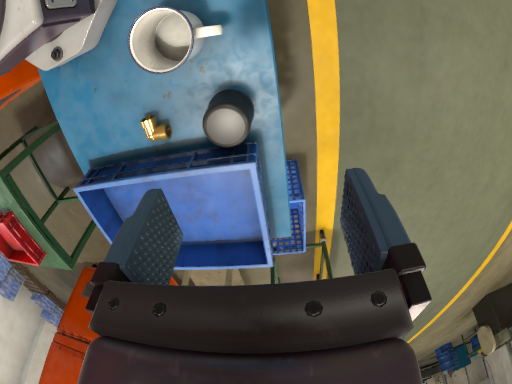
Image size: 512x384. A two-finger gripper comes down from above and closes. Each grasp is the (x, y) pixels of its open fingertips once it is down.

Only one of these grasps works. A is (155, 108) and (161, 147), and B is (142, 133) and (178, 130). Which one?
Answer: B

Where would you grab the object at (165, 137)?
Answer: [[136, 128], [182, 125]]

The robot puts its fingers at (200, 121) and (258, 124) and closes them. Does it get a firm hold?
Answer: Yes

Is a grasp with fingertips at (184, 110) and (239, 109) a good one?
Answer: No

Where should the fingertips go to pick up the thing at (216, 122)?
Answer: [[200, 108], [257, 126]]

